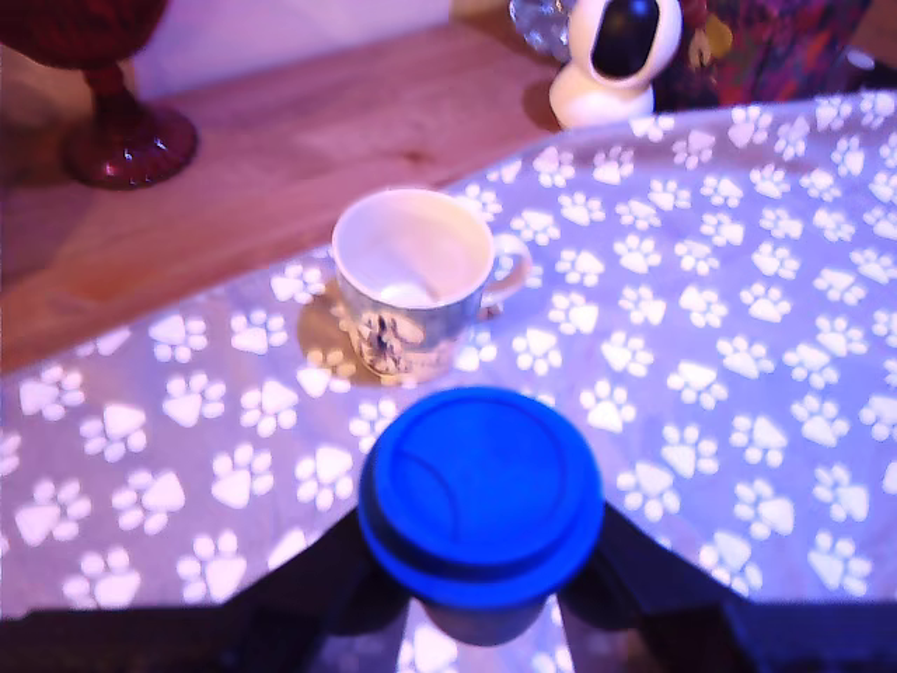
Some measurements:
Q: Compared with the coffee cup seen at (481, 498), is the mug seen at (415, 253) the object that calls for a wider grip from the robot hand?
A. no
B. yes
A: B. yes
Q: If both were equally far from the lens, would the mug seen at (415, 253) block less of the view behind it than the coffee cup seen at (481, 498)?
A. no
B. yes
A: A. no
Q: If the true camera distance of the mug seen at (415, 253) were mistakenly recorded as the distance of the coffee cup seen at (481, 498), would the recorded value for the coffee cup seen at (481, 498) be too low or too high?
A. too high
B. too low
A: A. too high
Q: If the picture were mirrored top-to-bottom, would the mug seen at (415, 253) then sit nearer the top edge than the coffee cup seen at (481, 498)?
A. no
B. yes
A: A. no
